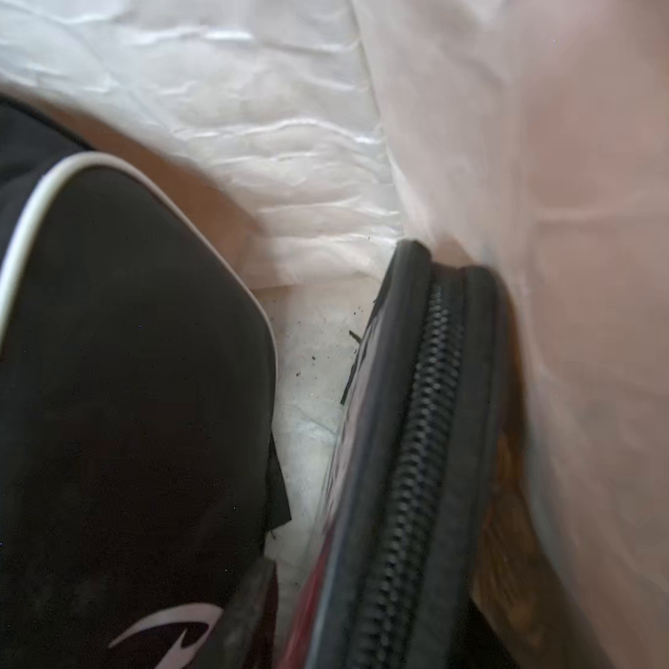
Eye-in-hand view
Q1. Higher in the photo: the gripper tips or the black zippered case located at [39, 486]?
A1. the black zippered case located at [39, 486]

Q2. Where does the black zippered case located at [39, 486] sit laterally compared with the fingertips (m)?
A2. 0.067 m to the left

